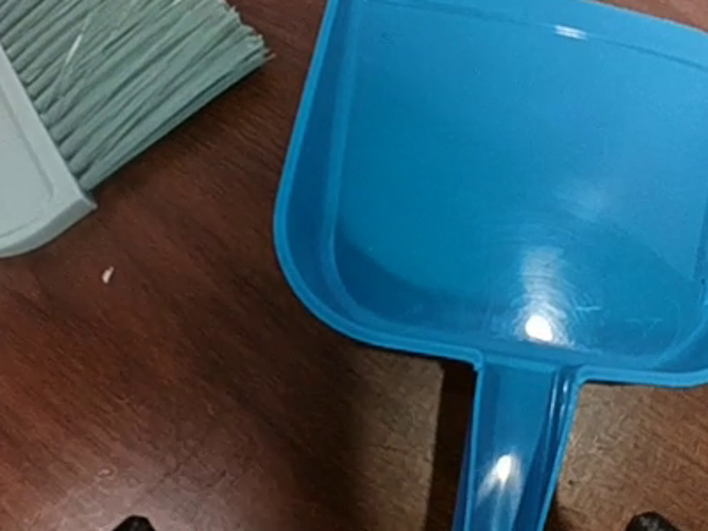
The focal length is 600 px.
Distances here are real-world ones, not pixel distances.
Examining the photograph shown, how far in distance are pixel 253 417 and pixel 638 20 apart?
15.2cm

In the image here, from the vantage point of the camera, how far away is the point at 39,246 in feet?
0.502

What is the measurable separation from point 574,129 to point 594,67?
21 mm

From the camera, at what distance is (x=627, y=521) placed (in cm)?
12.6

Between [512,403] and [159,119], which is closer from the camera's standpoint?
[512,403]

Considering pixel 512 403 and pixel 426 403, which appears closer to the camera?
pixel 512 403

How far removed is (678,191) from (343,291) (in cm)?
9.1

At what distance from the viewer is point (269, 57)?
15.1 cm

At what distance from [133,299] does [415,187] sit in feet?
0.255

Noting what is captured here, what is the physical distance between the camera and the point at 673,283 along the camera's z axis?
136 mm

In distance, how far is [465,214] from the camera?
0.144 m

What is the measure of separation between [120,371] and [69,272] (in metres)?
0.032

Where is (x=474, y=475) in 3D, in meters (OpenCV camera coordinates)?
(0.023, 0.041, 0.110)

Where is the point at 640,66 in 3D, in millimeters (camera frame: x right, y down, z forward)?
(80, -56, 149)

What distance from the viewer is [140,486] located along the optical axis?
13.8cm

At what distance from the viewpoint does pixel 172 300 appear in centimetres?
14.8

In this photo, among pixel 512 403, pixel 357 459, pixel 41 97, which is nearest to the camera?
pixel 512 403

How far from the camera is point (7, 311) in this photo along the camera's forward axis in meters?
0.151

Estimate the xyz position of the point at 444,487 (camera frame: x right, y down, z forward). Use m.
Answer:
(0.021, 0.052, 0.132)

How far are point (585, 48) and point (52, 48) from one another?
6.22 inches

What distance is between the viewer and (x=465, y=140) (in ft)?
0.487

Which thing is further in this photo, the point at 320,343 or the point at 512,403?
the point at 320,343

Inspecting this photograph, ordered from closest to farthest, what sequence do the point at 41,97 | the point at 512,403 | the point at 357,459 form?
the point at 512,403
the point at 357,459
the point at 41,97
